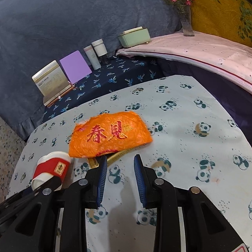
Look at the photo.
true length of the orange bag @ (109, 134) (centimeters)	14
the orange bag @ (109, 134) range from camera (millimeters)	195
